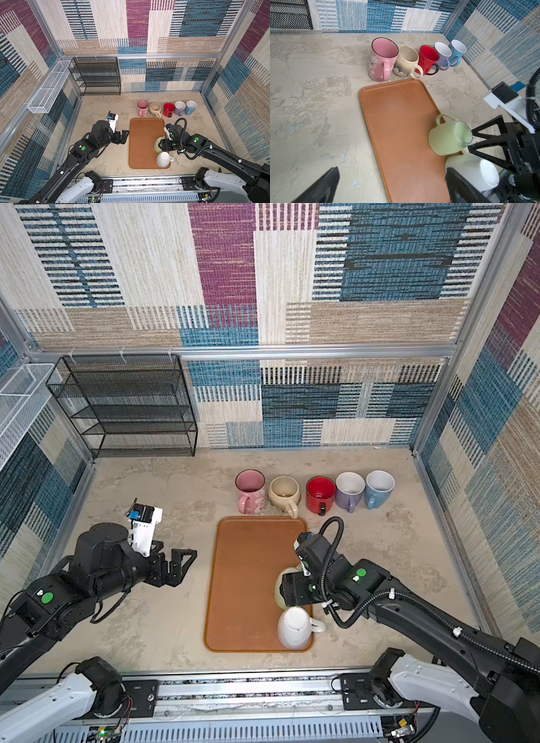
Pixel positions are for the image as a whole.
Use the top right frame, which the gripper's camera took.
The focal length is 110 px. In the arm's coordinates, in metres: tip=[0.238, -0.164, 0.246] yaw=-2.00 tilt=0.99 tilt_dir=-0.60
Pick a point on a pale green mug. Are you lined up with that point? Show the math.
Pale green mug: at (447, 138)
Spot straight below the gripper: (368, 165)
Gap right in the picture ≈ 0.199 m
Gap up in the picture ≈ 0.056 m
Picture right, in the arm's axes = (cos(yaw), sin(yaw)) = (cos(-2.00), sin(-2.00)) = (-0.416, -0.909)
Picture up, in the arm's axes = (-sin(yaw), cos(yaw)) = (0.909, -0.416)
Move = gap right × picture right + gap up × picture up = 0.199 × (-0.416, -0.909) + 0.056 × (0.909, -0.416) = (-0.032, -0.204) m
New position = tip + move = (0.238, -0.164) + (-0.032, -0.204) = (0.206, -0.368) m
Length of the move = √((-0.032)² + (-0.204)²) = 0.206 m
Lined up (within 0.02 m)? 0.206 ≥ 0.02, so no
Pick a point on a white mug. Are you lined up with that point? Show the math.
White mug: at (471, 168)
Spot straight below the gripper: (368, 165)
Gap right in the picture ≈ 0.238 m
Gap up in the picture ≈ -0.010 m
Picture right, in the arm's axes = (cos(yaw), sin(yaw)) = (cos(-2.00), sin(-2.00)) = (-0.416, -0.909)
Picture up, in the arm's axes = (-sin(yaw), cos(yaw)) = (0.909, -0.416)
Move = gap right × picture right + gap up × picture up = 0.238 × (-0.416, -0.909) + (-0.010) × (0.909, -0.416) = (-0.108, -0.212) m
New position = tip + move = (0.238, -0.164) + (-0.108, -0.212) = (0.130, -0.376) m
Length of the move = √((-0.108)² + (-0.212)²) = 0.238 m
Lined up (within 0.02 m)? 0.238 ≥ 0.02, so no
